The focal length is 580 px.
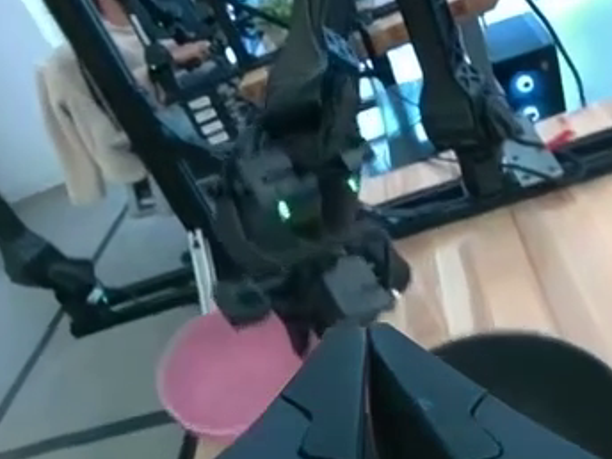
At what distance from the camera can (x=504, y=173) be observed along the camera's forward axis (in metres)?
0.701

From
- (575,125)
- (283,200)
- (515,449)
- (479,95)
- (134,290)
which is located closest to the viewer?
(515,449)

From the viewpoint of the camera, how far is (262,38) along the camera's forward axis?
1951 mm

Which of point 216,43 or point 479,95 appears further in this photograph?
point 216,43

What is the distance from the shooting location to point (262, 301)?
480 millimetres

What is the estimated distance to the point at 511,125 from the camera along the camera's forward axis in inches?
26.25

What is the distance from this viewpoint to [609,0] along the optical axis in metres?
3.403

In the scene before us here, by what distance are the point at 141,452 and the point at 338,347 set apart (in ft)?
6.713

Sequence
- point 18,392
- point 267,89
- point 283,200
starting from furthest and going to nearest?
1. point 18,392
2. point 267,89
3. point 283,200

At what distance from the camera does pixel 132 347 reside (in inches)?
98.61

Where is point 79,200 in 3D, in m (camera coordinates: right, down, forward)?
(-0.935, -0.120, 2.423)

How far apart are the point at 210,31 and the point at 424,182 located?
1.412m

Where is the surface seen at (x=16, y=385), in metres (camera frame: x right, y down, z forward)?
(-1.314, 0.709, 2.640)

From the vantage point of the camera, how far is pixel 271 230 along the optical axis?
0.412m

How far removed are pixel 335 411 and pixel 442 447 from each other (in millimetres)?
13

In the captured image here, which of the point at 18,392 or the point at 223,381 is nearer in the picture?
the point at 223,381

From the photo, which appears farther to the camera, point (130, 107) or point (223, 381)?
point (130, 107)

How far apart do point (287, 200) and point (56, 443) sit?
6.990 feet

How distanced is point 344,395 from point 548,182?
682mm

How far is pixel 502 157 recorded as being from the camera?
69.4 cm

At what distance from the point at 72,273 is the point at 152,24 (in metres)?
1.383

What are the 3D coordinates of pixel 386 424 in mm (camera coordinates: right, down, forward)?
(13, 30, 89)

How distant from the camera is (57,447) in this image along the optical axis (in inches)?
84.22
